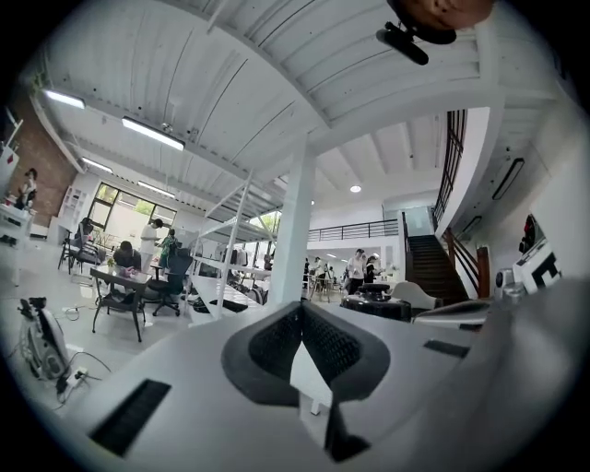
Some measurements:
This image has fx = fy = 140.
Identify whichever of the surface at (x=206, y=183) and the surface at (x=409, y=146) lies farther from the camera.
Answer:
the surface at (x=409, y=146)
What is the direct line distance between the surface at (x=361, y=203) and the surface at (x=206, y=183), in feet?
Answer:
about 22.2 feet
Guess how far the surface at (x=395, y=278) is from the lens. I need it in feet.
Answer:
about 7.5 feet
Based on this photo, what's the distance between the surface at (x=409, y=146) and the surface at (x=193, y=261), in feet?
Answer:
about 24.9 feet
